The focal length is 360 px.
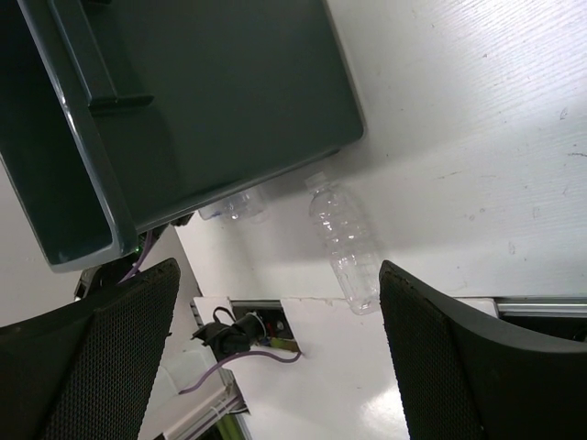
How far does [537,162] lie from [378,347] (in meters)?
0.365

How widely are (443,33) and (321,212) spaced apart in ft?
0.843

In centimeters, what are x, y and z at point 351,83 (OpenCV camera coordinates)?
(7.4, -18.1, 45.6)

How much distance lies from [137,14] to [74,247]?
0.323 metres

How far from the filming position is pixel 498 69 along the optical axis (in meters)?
0.348

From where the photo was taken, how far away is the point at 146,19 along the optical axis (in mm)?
264

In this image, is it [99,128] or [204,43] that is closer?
[99,128]

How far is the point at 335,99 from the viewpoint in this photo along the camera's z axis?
16.77 inches

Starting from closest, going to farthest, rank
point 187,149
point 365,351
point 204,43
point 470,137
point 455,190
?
point 187,149, point 204,43, point 470,137, point 455,190, point 365,351

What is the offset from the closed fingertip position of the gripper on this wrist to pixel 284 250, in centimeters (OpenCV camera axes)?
(-1.0, 3.0, 52.4)

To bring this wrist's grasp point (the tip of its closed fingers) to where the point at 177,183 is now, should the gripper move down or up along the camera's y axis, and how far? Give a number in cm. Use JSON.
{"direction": "up", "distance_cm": 4.8}

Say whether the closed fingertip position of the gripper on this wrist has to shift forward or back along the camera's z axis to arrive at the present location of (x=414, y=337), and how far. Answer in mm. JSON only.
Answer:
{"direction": "back", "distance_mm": 45}

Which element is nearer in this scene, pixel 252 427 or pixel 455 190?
pixel 455 190

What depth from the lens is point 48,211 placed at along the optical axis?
45.4 cm

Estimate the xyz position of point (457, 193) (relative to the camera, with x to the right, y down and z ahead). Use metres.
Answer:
(0.190, -0.037, 0.416)

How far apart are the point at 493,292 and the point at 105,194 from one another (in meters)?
0.421

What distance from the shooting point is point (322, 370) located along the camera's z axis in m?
0.713

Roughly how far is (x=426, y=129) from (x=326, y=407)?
60.1cm

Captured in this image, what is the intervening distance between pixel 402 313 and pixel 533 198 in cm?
33.0

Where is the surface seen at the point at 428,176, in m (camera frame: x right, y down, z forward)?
(0.163, -0.059, 0.433)

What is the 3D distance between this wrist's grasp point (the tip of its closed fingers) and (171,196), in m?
0.147

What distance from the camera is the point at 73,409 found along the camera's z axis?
7.9 centimetres

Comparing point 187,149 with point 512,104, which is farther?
point 512,104

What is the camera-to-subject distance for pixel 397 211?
1.573 feet

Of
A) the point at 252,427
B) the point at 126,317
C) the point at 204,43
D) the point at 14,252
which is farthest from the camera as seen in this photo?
the point at 252,427

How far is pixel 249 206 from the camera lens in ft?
2.203

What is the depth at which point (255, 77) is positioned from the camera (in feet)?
1.111
